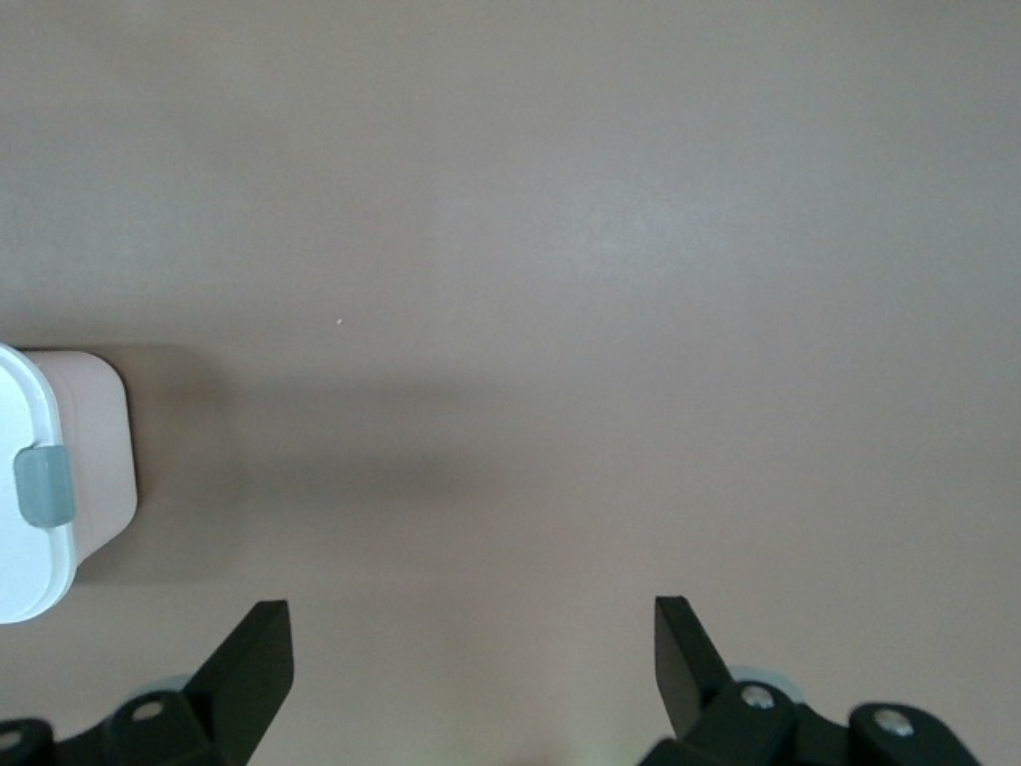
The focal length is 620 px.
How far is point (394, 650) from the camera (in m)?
0.669
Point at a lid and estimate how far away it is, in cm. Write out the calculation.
Location: (37, 501)
Edge pixels: (38, 371), (38, 615)
Apparent span = 615 - 371 = 244 px
True span ~ 20.2 cm
Depth = focal length * true span / apparent span = 620 * 20.2 / 244 = 51.3 cm
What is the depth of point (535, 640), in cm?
66.5
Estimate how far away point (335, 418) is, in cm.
63.1
